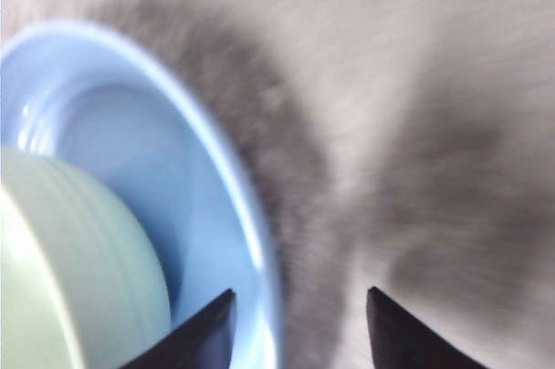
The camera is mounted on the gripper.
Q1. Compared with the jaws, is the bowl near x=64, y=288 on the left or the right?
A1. Left

